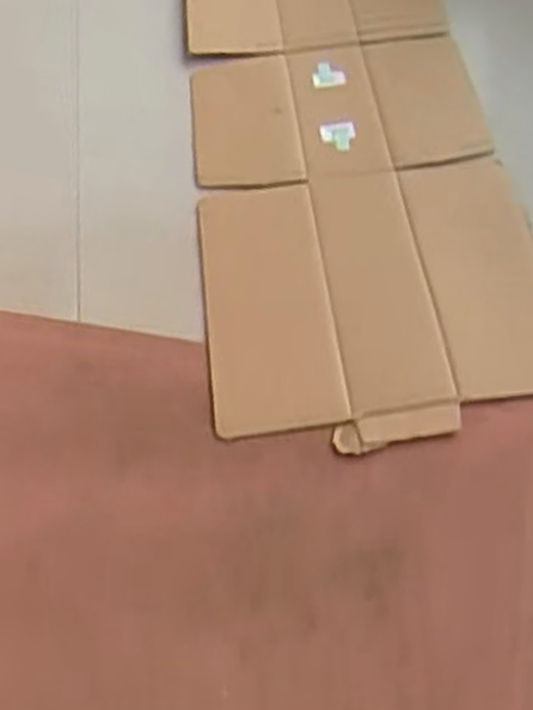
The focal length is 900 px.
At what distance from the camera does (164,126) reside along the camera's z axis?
117.7 centimetres

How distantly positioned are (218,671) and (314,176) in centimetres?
56.8

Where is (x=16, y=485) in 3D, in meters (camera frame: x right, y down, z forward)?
(-0.232, 0.120, 0.865)

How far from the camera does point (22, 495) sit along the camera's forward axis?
85.8 centimetres

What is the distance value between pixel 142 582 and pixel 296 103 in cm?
62.6

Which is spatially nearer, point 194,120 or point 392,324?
point 392,324

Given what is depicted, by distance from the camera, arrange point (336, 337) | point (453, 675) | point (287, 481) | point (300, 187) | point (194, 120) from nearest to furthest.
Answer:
1. point (453, 675)
2. point (287, 481)
3. point (336, 337)
4. point (300, 187)
5. point (194, 120)

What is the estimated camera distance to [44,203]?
1200 mm

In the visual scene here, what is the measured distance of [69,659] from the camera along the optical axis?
0.780 meters

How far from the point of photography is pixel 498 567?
0.796m

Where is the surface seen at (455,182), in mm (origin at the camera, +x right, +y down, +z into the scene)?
(224, -205, 1046)

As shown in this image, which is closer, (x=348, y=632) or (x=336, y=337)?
(x=348, y=632)

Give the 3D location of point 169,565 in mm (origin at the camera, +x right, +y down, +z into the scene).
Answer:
(-84, 181, 806)

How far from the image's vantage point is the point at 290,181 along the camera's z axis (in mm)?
1071

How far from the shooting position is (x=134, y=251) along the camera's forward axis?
1.106m

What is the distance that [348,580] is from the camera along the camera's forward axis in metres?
0.798

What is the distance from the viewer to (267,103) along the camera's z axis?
3.783 feet

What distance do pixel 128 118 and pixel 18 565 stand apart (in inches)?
24.56

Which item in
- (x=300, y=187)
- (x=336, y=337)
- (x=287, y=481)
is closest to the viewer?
(x=287, y=481)

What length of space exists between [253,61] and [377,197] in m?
0.314

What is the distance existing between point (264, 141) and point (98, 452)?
18.15 inches

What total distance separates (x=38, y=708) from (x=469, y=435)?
1.446ft

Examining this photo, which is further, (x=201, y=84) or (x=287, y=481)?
(x=201, y=84)
